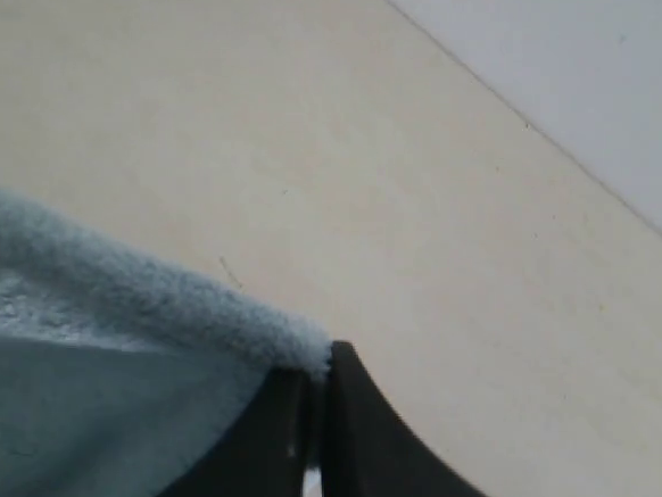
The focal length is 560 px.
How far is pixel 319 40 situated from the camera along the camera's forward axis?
39.3 cm

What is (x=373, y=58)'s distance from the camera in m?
0.404

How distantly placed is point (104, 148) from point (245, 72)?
0.344 ft

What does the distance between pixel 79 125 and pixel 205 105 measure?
0.076 meters

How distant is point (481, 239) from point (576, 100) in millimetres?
111

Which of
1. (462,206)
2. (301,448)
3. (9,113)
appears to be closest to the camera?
(301,448)

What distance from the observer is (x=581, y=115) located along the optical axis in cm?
38.9

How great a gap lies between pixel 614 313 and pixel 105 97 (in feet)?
1.223

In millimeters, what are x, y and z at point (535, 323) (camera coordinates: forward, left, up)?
(387, -138, -51)

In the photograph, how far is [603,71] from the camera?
0.347 metres

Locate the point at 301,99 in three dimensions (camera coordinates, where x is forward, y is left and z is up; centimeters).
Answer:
(37.7, 2.0, 10.1)

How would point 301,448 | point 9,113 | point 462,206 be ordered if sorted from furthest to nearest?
1. point 462,206
2. point 9,113
3. point 301,448

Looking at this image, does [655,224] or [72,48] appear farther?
[655,224]

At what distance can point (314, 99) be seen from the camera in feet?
1.247

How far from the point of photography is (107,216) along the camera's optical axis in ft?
1.038

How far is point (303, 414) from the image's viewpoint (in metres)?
0.090

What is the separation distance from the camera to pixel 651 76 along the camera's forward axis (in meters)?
0.330

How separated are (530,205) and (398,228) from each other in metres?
0.109

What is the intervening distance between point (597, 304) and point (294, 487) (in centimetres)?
39.1

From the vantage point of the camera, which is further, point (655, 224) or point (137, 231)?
point (655, 224)

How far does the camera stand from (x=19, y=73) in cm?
32.3

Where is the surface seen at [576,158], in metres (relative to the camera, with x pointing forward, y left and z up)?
(0.431, -0.186, 0.068)
